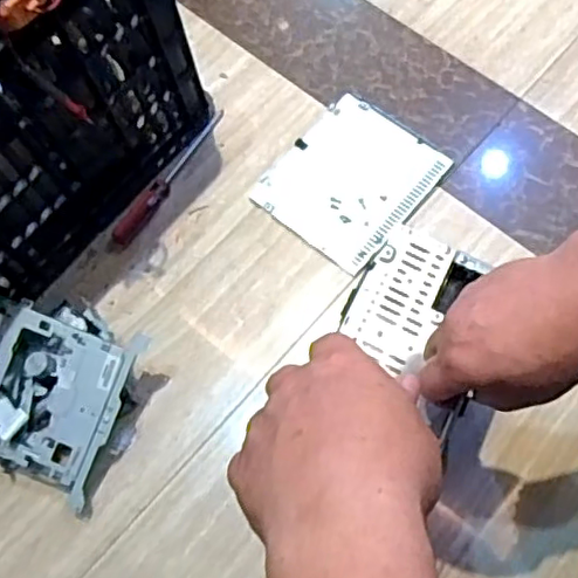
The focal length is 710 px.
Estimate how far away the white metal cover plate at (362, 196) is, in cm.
79.7
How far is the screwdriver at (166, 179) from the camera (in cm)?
79.9
